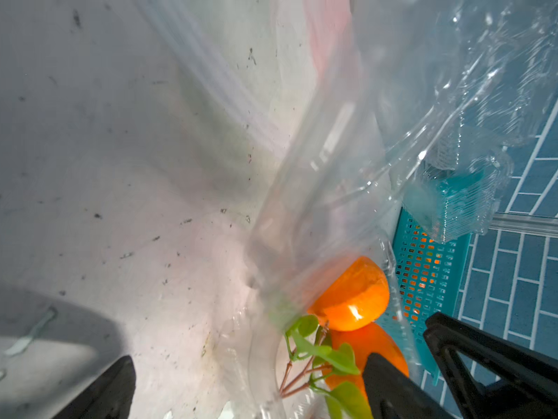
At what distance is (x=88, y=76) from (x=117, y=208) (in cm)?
4.2

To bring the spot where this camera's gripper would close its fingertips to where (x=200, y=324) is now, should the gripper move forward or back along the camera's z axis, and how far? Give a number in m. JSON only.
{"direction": "forward", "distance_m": 0.030}

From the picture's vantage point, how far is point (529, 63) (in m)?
0.39

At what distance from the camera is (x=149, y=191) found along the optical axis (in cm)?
9.2

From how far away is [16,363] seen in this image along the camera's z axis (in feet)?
0.20

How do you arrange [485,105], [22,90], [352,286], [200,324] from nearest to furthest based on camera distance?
[22,90] → [200,324] → [352,286] → [485,105]

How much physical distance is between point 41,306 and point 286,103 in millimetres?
155

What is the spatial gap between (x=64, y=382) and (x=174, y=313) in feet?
0.15

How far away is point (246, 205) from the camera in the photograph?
0.14 meters

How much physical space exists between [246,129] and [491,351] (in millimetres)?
193

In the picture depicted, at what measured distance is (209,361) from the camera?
0.430 feet

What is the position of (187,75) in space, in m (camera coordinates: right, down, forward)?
(-0.041, -0.054, 0.101)

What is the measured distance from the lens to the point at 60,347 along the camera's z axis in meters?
0.07

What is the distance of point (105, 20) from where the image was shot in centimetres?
7.5

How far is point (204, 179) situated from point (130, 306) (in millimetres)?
63

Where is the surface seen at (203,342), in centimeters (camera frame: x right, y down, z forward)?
(-4.3, 7.1, 12.6)

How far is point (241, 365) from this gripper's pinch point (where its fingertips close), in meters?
0.08

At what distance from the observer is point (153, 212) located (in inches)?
3.73

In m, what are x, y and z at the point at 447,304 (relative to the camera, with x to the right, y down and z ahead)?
(0.266, 0.143, 0.402)

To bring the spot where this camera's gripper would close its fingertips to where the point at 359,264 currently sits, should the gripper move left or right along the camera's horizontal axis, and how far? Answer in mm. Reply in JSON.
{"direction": "right", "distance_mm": 68}

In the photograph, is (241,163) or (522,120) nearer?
(241,163)

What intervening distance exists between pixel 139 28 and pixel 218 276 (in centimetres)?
10.9

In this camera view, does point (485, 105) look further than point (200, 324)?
Yes

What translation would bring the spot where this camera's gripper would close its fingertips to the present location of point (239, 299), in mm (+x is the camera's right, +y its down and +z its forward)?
(-14, -1, 54)

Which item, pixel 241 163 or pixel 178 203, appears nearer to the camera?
pixel 178 203

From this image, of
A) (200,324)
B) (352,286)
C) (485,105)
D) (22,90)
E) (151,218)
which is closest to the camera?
(22,90)

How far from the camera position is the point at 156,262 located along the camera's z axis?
0.10m
